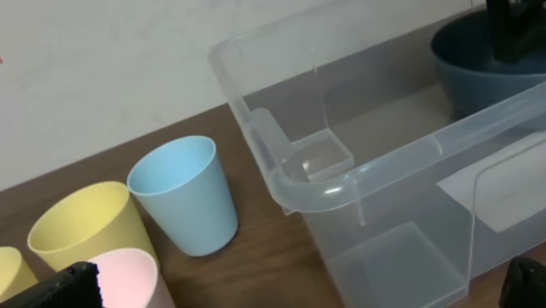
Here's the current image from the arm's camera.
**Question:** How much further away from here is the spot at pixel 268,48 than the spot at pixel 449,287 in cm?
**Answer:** 16 cm

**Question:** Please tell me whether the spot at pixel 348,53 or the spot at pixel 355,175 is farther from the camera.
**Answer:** the spot at pixel 348,53

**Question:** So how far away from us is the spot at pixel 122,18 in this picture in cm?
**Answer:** 54 cm

